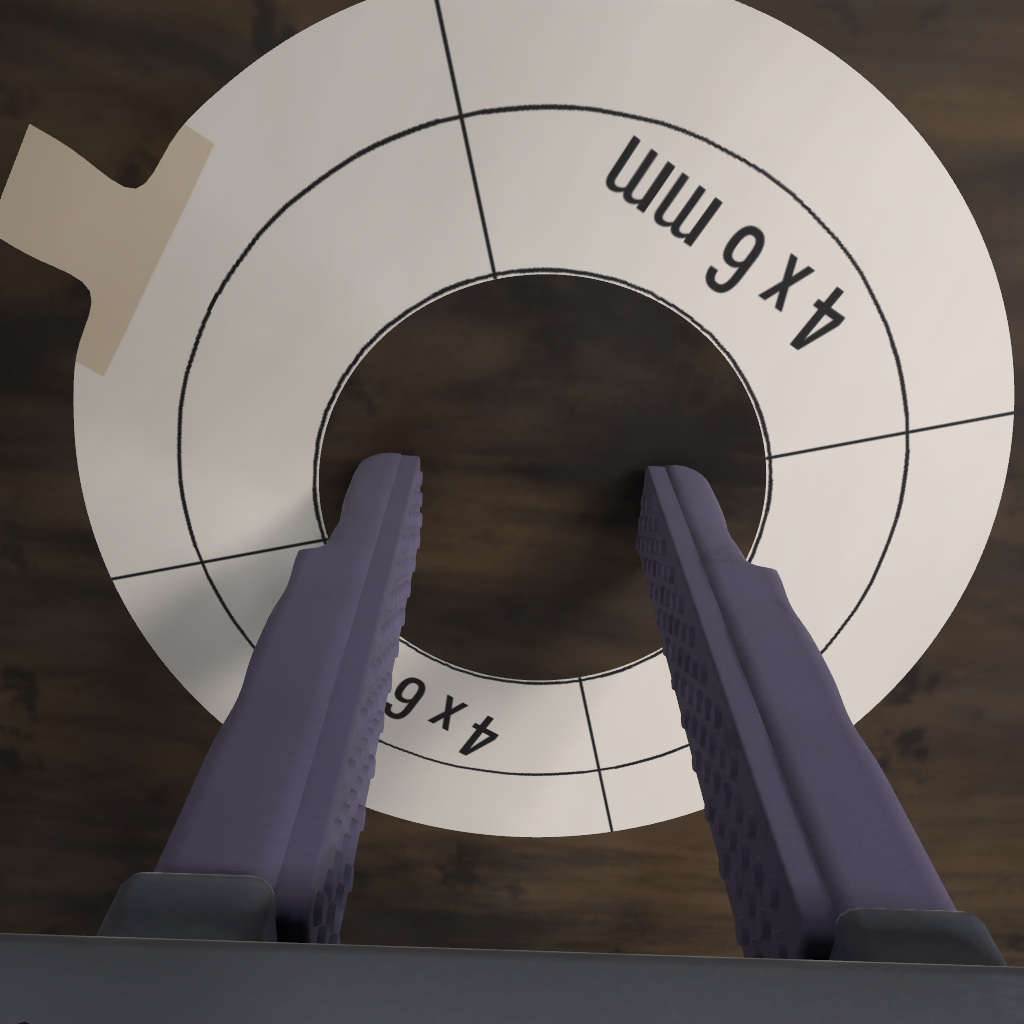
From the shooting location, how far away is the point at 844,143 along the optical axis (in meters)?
0.143

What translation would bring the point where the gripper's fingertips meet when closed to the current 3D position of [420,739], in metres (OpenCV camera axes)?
(-0.024, 0.052, 0.029)

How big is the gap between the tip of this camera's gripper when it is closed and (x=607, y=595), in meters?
0.028

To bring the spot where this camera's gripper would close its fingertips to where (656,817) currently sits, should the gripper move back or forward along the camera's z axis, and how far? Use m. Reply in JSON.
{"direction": "forward", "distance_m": 0.039}

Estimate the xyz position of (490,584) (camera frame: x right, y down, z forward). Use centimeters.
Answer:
(-0.4, 1.5, 18.0)

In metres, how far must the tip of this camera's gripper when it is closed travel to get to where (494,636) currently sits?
0.034

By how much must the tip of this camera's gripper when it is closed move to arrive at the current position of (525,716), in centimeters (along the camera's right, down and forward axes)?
(-0.1, 4.6, 2.6)

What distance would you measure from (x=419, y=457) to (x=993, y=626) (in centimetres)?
12.2

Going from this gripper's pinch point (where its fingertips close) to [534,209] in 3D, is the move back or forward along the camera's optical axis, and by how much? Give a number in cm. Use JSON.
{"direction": "back", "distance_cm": 2.0}

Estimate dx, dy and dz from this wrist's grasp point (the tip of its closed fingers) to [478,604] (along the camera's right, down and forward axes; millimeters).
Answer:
(-10, 21, 14)

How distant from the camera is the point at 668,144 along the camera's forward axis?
143mm

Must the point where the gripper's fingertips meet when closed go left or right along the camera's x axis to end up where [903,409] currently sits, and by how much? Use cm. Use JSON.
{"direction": "right", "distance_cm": 6.8}

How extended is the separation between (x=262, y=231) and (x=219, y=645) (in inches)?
3.36

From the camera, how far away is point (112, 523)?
0.174 m

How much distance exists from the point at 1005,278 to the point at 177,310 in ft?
0.467

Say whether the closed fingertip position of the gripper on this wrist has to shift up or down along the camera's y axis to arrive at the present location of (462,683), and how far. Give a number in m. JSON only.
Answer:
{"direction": "down", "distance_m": 0.039}

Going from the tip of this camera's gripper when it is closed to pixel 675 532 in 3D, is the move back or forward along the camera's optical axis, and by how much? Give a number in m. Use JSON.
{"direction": "back", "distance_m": 0.028}

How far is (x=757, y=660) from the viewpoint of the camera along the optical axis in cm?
10.8

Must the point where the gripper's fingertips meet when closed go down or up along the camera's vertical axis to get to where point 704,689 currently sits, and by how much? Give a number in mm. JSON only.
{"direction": "down", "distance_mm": 24}

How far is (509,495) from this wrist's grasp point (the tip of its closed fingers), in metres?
0.005
